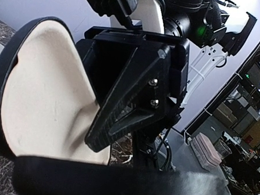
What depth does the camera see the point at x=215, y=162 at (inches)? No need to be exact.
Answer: The point at x=215, y=162 sits about 27 in away.
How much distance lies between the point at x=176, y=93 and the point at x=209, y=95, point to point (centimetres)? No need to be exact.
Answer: I get 67 cm.
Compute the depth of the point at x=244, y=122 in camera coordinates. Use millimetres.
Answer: It's 4250 mm away.
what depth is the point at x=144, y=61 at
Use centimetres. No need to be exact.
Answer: Around 14 cm.
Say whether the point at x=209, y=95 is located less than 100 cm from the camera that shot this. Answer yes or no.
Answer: yes
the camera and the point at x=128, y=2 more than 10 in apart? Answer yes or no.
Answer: no
